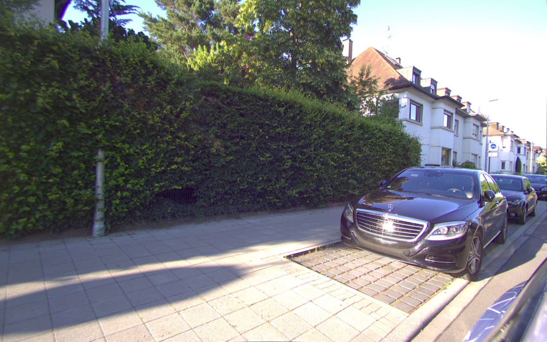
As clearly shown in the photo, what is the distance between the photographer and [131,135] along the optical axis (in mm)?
4926

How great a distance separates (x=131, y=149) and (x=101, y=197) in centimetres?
91

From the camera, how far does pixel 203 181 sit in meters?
6.03

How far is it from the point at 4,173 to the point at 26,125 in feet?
2.28

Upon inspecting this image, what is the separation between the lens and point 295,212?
24.9 feet

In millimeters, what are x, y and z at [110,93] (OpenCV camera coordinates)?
(-2609, -1164, 4638)

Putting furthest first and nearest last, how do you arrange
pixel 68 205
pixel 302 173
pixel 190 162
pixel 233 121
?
pixel 302 173 → pixel 233 121 → pixel 190 162 → pixel 68 205

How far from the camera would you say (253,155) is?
21.8 feet

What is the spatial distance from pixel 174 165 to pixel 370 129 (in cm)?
734

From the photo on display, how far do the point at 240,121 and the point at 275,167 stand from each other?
154 centimetres

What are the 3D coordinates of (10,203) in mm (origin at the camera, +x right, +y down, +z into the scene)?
(-3655, 490, 3985)

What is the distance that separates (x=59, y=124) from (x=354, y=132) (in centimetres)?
778

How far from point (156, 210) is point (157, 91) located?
84.4 inches

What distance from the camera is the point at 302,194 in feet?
25.2

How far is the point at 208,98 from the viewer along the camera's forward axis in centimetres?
596

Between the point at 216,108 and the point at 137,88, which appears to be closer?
the point at 137,88

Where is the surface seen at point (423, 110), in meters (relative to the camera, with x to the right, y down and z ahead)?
(11.85, -4.24, 21.75)

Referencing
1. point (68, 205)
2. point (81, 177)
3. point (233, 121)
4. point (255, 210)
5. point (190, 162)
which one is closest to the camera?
point (68, 205)

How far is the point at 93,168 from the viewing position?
15.4 ft

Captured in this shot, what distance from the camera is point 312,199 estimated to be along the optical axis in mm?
8372

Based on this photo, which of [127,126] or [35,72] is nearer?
[35,72]

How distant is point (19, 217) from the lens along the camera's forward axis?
13.5 ft

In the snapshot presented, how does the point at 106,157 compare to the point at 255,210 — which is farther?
the point at 255,210
